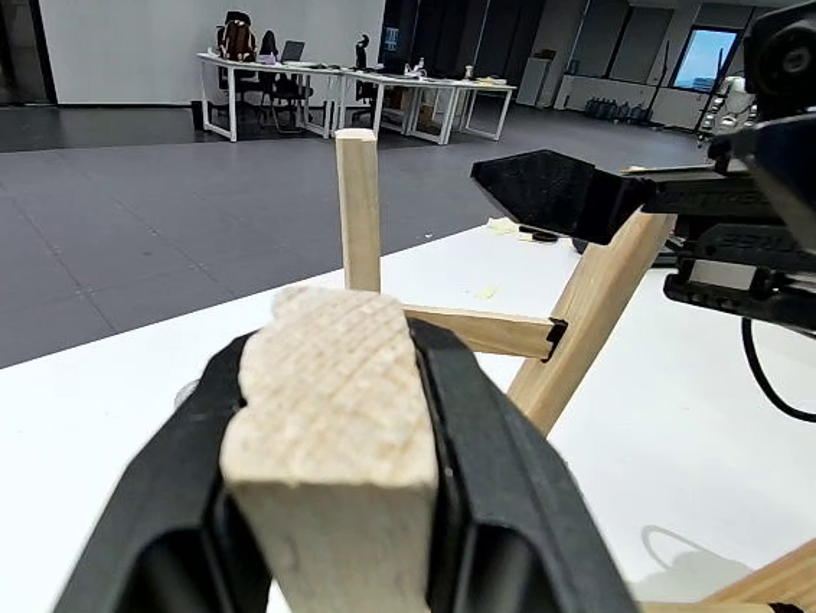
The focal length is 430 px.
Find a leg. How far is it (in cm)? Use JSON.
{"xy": [610, 270], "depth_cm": 18.9}
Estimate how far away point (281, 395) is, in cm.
6.4
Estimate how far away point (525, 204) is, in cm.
16.1
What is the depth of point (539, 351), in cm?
20.2
